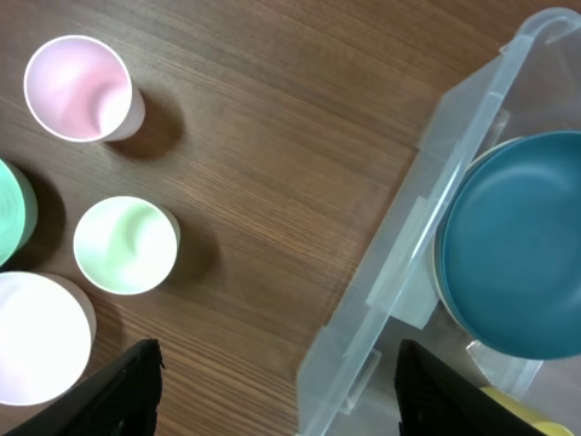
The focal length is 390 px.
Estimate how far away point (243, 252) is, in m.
0.393
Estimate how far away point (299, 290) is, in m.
0.401
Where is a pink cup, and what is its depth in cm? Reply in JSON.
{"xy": [82, 96], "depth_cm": 36.3}
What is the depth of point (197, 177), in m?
0.384
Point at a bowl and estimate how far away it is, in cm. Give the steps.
Pixel: (551, 242)
Opposite edges: (551, 132), (551, 357)
Size in pixels = 357 - 132 = 225 px
Physical size: about 20.2 cm
Distance from the camera = focal length * physical size / size in pixels = 390 * 20.2 / 225 = 35.0 cm
